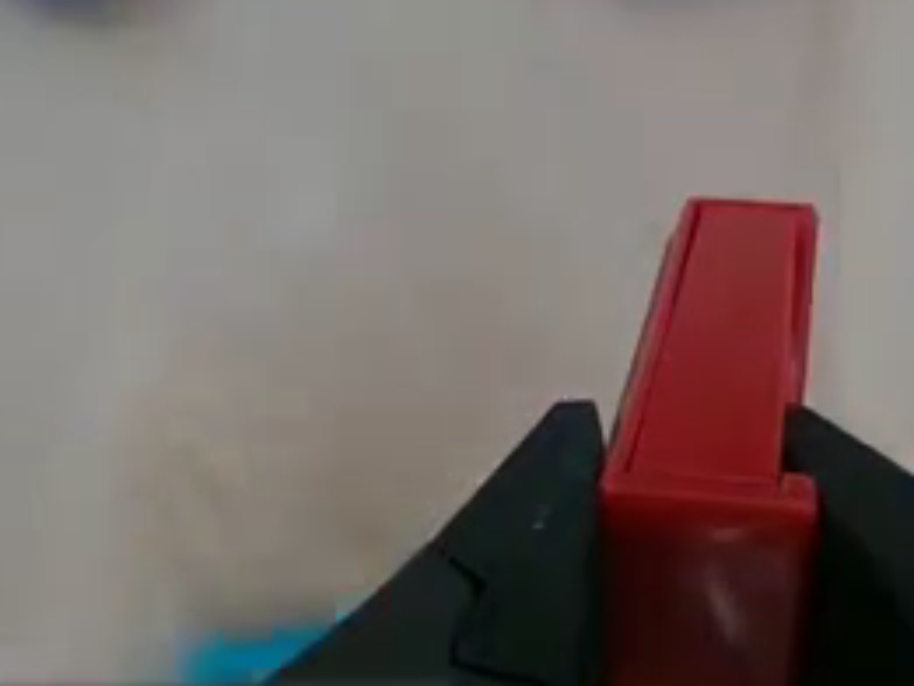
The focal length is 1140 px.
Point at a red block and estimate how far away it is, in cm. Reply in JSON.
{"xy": [719, 306], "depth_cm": 10.7}
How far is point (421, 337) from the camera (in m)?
0.228
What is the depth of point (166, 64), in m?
0.221
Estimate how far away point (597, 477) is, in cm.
8.7
